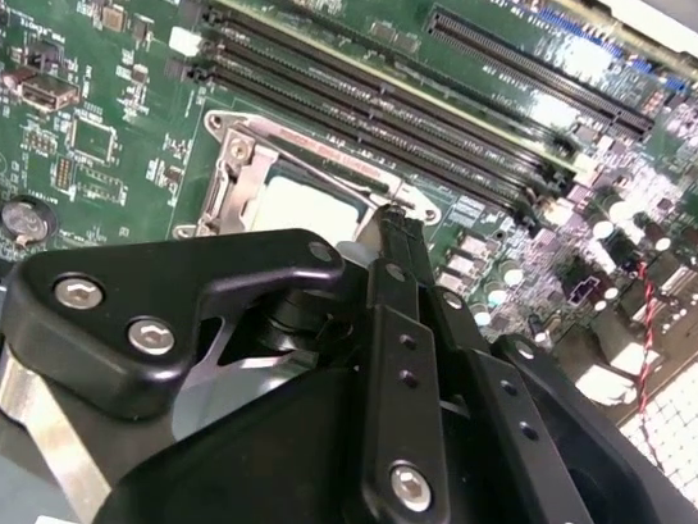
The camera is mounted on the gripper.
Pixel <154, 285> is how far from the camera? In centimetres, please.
approx. 8.1 cm
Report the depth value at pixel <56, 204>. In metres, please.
approx. 0.226 m
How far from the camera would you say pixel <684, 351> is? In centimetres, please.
approx. 20.7 cm
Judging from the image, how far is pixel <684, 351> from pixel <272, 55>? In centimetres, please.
approx. 20.2 cm
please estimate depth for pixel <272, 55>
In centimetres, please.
approx. 18.2 cm
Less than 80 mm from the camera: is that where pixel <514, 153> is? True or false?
false
